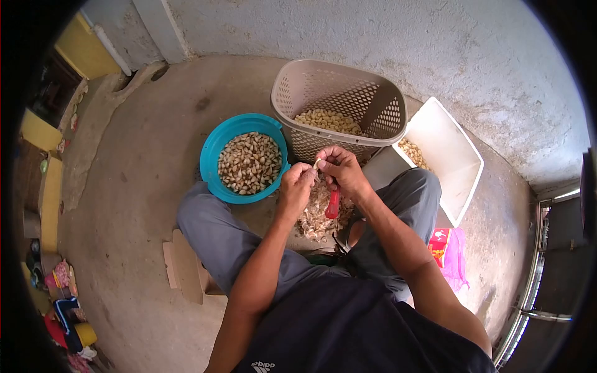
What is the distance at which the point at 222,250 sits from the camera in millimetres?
382

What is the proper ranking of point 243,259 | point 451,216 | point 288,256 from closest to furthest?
1. point 243,259
2. point 288,256
3. point 451,216

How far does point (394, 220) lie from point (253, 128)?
2.420 feet

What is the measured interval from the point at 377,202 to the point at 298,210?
17.3 centimetres

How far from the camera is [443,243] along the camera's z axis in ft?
2.042

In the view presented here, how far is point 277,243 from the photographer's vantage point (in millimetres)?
379

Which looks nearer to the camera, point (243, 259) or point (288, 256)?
point (243, 259)

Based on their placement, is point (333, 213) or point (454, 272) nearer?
point (333, 213)

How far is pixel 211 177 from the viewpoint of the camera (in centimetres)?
74.4

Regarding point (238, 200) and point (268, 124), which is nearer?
point (238, 200)

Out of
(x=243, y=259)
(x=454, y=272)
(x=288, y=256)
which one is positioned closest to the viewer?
(x=243, y=259)

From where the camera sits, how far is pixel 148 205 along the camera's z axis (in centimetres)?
88.1

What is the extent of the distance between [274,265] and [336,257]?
21.3 centimetres

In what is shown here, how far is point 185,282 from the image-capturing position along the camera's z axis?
0.816 meters

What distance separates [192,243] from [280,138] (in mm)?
579

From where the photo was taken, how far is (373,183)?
81.3cm

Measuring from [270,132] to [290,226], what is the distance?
57.4 centimetres

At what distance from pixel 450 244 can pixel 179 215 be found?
3.315 feet

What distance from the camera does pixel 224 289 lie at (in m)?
0.396

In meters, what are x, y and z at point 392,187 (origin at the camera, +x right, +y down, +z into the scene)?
(0.250, -0.024, 0.506)

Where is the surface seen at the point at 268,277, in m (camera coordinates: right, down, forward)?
(-0.076, 0.168, 0.361)

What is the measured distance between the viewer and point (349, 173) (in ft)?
1.285

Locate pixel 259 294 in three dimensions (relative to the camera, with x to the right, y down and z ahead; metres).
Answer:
(-0.091, 0.197, 0.334)
